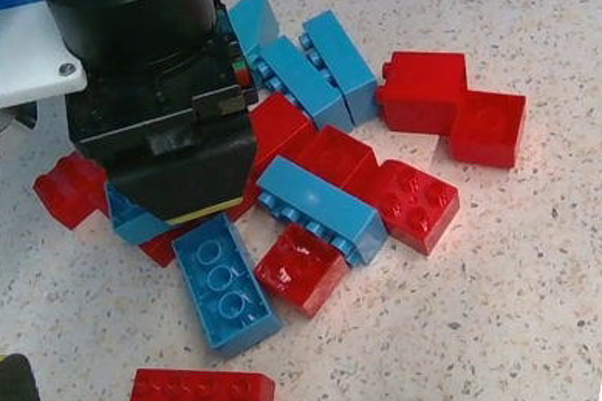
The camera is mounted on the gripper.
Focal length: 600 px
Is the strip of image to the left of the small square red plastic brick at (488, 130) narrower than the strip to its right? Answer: no
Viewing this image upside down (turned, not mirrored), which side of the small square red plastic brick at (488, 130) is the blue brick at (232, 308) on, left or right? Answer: right
